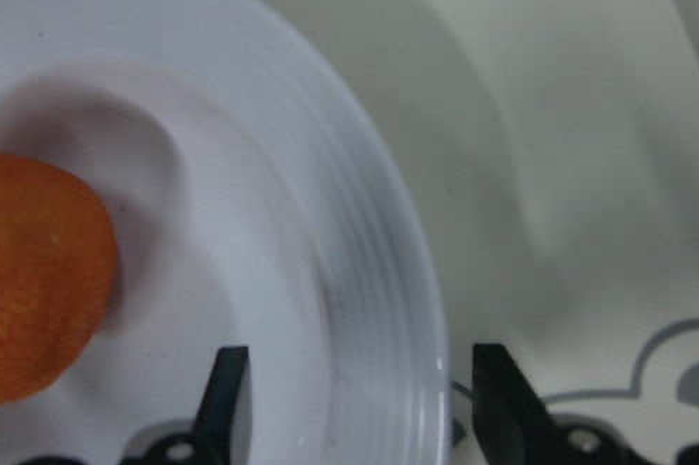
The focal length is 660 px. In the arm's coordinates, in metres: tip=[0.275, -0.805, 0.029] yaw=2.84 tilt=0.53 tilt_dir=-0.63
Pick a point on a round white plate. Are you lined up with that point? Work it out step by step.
Round white plate: at (121, 66)
Going straight down, the gripper lands at: (359, 379)
Error right in the picture ≈ -0.075 m
Error up in the picture ≈ 0.084 m
Picture right, in the arm's axes = (cos(yaw), sin(yaw)) = (cos(2.84), sin(2.84)) = (-0.955, 0.297)
Picture up, in the arm's axes = (-sin(yaw), cos(yaw)) = (-0.297, -0.955)
Move = error right × picture right + error up × picture up = -0.075 × (-0.955, 0.297) + 0.084 × (-0.297, -0.955) = (0.047, -0.102) m
New position = tip + move = (0.275, -0.805) + (0.047, -0.102) = (0.322, -0.907) m
Distance to move = √(0.047² + (-0.102)²) = 0.112 m
Lined up (within 0.02 m)? 0.112 ≥ 0.02, so no
